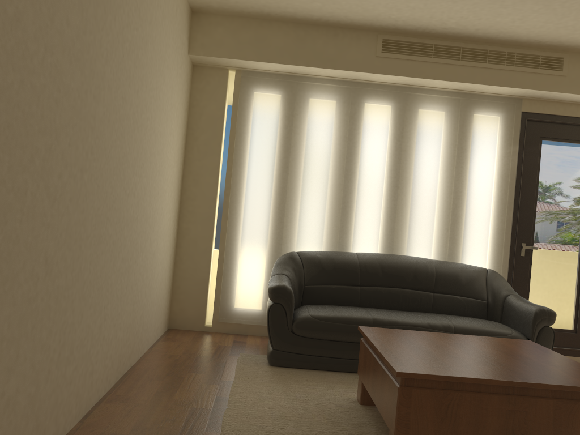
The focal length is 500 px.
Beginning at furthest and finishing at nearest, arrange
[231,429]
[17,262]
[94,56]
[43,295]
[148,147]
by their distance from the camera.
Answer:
[148,147] > [231,429] > [94,56] > [43,295] > [17,262]

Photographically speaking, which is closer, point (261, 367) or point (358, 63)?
point (261, 367)

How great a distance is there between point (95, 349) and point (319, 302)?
2.18 meters

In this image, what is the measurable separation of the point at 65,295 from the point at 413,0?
11.1 feet

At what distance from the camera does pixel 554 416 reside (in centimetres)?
240

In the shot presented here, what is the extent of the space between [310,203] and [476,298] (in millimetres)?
1776

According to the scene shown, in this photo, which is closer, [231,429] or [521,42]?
[231,429]

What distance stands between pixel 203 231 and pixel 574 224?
12.3 feet

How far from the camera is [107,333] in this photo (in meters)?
2.98

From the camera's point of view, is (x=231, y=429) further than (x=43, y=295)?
Yes

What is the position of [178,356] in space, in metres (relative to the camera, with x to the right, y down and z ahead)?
(-0.88, 1.10, 3.98)

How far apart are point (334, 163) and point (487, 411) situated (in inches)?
119

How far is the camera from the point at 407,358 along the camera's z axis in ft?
8.58

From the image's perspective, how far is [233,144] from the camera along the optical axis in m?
4.95

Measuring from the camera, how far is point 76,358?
2508 millimetres

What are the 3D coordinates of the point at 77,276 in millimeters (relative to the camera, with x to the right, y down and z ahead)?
(-1023, 285, 2422)

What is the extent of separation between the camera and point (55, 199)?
6.88 ft

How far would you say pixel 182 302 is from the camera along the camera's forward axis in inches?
194

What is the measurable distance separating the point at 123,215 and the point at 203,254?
1908 millimetres

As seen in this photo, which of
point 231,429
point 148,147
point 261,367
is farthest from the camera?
point 261,367

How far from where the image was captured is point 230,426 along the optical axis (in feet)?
8.95

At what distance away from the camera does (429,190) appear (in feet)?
16.4

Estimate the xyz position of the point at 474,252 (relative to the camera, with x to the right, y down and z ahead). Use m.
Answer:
(1.84, 0.35, 5.02)
